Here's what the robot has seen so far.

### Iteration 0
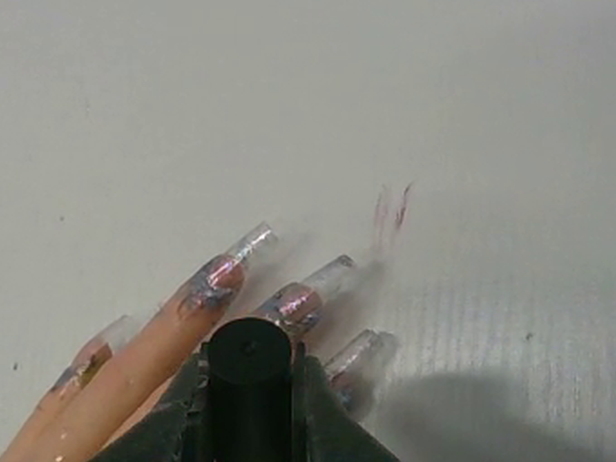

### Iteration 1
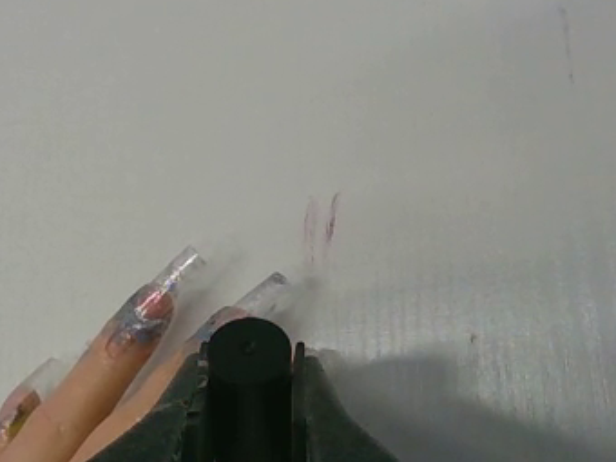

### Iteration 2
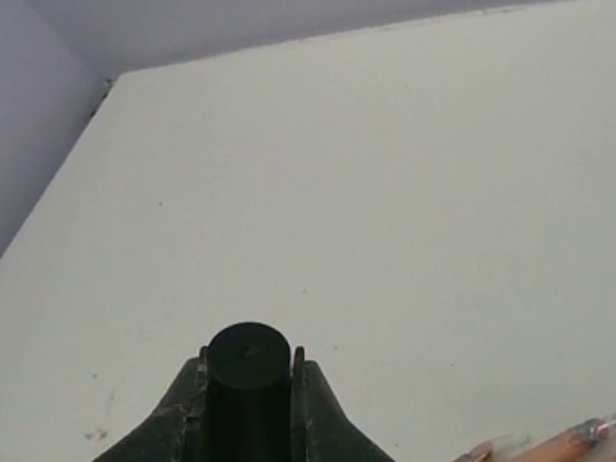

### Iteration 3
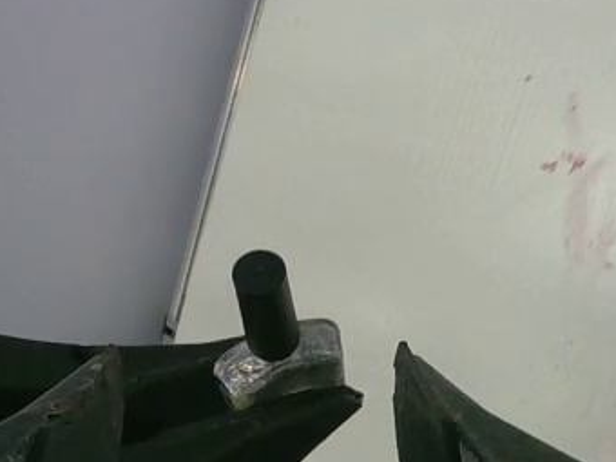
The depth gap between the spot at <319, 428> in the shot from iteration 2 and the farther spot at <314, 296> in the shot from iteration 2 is 403 mm.
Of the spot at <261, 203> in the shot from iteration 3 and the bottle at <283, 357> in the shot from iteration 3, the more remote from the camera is the spot at <261, 203> in the shot from iteration 3.
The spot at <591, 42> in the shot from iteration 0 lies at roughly 162 mm from the camera.
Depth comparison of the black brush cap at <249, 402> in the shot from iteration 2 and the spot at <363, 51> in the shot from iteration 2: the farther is the spot at <363, 51> in the shot from iteration 2.
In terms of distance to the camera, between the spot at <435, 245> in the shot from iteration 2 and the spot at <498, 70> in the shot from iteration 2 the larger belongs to the spot at <498, 70> in the shot from iteration 2.
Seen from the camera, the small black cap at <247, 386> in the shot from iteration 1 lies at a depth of 117 mm.
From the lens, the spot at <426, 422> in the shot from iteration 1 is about 149 mm away.
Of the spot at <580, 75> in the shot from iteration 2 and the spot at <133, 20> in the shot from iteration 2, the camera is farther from the spot at <133, 20> in the shot from iteration 2.
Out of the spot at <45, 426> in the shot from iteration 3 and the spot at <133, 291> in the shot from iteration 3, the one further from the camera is the spot at <133, 291> in the shot from iteration 3.
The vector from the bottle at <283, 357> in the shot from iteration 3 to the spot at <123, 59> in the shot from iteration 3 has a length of 469 mm.
